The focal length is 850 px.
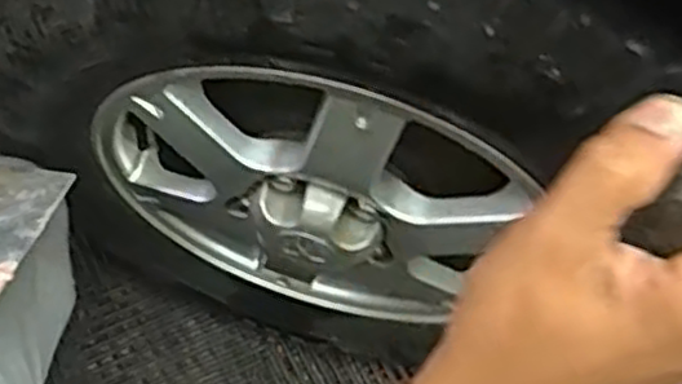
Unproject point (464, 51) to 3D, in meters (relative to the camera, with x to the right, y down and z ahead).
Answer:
(0.059, -0.070, 0.448)

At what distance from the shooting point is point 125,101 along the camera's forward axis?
61.8cm

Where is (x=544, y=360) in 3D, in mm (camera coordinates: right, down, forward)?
(66, 56, 303)

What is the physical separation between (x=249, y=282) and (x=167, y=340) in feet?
0.496

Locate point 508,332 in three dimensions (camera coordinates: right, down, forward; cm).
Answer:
(5.5, 4.8, 30.8)

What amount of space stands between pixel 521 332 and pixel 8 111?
0.463 metres

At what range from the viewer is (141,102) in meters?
0.617

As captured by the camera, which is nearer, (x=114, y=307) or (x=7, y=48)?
(x=7, y=48)

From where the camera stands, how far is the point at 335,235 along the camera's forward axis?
0.657 meters

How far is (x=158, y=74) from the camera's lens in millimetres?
571

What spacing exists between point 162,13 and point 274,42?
6.5cm

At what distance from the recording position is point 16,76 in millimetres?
572

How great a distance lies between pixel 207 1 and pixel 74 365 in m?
0.588

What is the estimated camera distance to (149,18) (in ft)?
1.557

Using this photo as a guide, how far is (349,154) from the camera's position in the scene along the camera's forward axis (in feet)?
1.927

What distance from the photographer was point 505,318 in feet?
1.011

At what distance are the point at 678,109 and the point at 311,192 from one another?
0.369 m

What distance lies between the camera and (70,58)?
21.17 inches
